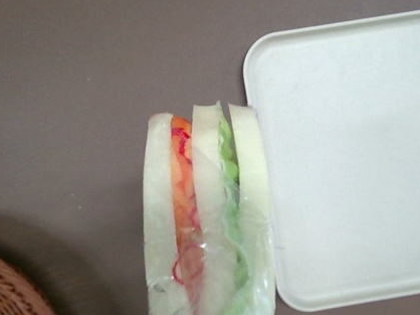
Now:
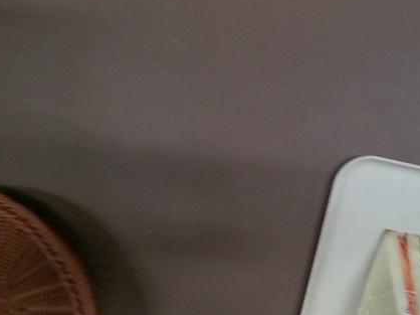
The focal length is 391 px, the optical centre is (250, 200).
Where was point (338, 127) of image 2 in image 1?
[225, 21]
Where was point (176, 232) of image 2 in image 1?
[108, 196]
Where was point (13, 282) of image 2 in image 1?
out of view
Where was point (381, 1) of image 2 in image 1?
out of view
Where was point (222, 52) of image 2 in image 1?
out of view
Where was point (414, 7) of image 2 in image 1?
out of view
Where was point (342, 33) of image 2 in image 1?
out of view
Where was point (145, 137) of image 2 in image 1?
[35, 109]
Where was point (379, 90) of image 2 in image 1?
out of view
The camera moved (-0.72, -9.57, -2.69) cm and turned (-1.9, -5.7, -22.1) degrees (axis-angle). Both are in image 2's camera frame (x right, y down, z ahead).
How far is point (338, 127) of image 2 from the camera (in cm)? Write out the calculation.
Same point in image 1: (225, 21)
Lens distortion: small
With the camera's turn undone = (225, 21) rotated by (1.9, 5.7, 22.1) degrees = (336, 15)
Parallax in y = 15 - 127 = -112 px
Pixels from centre = 15 - 200 = -185 px
Depth = (focal length · move down - pixels from centre · move ahead) / parallax = (391 · (-9.57) - (-185) · (-2.69)) / (-112) = (-3741.87 - 497.65) / (-112) = -4239.52 / (-112) = 37.9 cm
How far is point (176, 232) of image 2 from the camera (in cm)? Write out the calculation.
Same point in image 1: (108, 196)
Lens distortion: small
With the camera's turn undone = (108, 196) rotated by (1.9, 5.7, 22.1) degrees = (163, 139)
Parallax in y = 139 - 232 = -93 px
Pixels from centre = 139 - 200 = -61 px
Depth = (focal length · move down - pixels from centre · move ahead) / parallax = (391 · (-9.57) - (-61) · (-2.69)) / (-93) = (-3741.87 - 164.09) / (-93) = -3905.96 / (-93) = 42.0 cm
